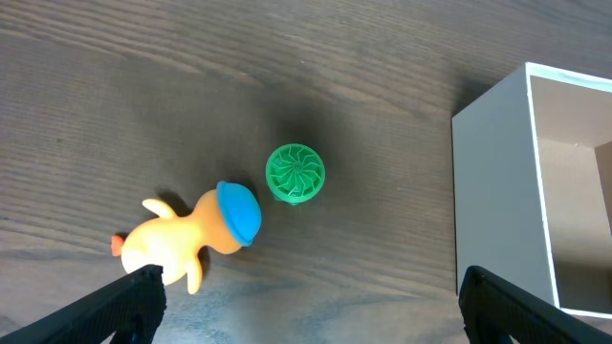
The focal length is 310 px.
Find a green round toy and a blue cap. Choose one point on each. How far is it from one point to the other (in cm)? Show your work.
Green round toy: at (294, 166), depth ≈ 26.6 cm
Blue cap: at (241, 211), depth ≈ 23.3 cm
Offset in the image plane ≈ 5.1 cm
Depth offset = 26.6 - 23.3 = 3.3 cm
Straight-line distance = √(offset in the image plane² + depth offset²) = √(5.1² + 3.3²) = 6.1 cm
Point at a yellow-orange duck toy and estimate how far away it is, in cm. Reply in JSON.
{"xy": [164, 243], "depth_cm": 21.7}
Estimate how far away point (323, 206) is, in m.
0.290
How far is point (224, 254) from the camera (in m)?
0.263
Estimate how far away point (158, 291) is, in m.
0.094
